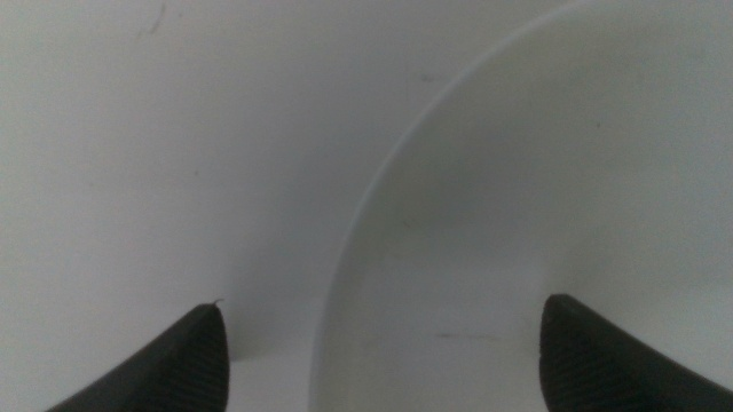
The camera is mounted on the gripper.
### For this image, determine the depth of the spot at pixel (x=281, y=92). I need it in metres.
I'd estimate 0.146 m.

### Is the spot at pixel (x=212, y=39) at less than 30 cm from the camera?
Yes.

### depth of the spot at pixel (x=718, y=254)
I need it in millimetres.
It's about 149 mm away.

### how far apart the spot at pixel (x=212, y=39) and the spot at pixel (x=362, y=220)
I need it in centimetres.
Roughly 6.6 cm in a straight line.

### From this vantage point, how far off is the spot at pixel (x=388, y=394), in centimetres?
The camera is 14.3 cm from the spot at pixel (x=388, y=394).

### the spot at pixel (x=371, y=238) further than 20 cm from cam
No.

